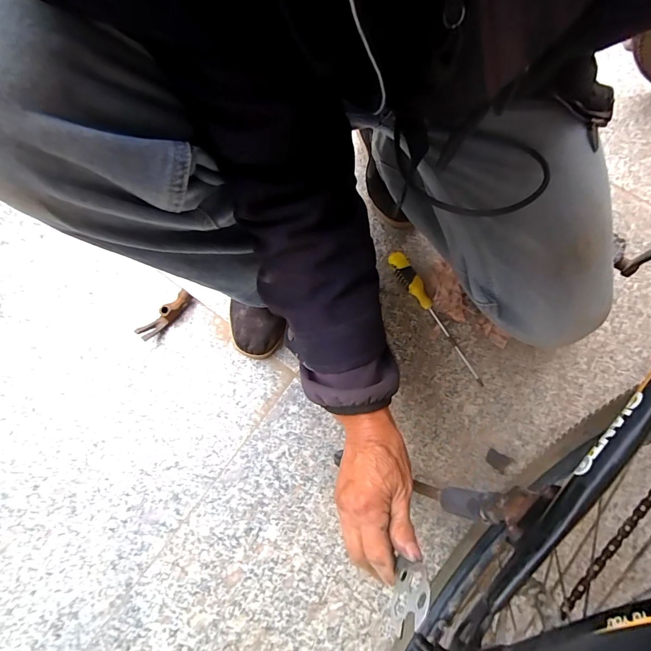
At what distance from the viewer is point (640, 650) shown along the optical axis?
13.1cm

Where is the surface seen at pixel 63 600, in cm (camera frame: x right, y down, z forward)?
(-34.8, 36.5, 47.4)

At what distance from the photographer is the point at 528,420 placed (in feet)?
1.786

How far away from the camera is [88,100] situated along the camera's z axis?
0.182m

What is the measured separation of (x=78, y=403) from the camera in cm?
55.9

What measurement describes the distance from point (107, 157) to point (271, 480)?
45.9 cm

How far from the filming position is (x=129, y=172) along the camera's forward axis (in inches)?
8.02

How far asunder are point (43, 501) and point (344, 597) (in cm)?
44.7

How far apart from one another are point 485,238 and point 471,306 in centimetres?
20.1

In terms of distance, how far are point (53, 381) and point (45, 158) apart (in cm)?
51.2

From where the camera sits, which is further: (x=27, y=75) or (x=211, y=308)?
(x=211, y=308)

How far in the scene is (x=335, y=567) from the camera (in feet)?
1.605

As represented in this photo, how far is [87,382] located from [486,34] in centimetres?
64.9

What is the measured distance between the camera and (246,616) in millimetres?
472

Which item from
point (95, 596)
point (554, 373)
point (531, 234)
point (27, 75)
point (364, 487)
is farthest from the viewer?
point (554, 373)

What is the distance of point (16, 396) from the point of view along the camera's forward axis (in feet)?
1.826

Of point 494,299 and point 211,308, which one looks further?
point 211,308

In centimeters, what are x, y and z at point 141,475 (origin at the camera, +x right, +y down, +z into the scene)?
(-27.0, 22.1, 52.5)

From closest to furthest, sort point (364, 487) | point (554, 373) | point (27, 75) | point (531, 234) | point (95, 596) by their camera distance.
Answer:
1. point (27, 75)
2. point (364, 487)
3. point (531, 234)
4. point (95, 596)
5. point (554, 373)

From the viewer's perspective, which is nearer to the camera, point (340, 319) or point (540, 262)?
point (340, 319)

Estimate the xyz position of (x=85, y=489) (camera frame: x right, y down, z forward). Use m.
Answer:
(-0.348, 0.238, 0.517)

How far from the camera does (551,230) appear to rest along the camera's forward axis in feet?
1.233

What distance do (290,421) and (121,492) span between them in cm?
26.2
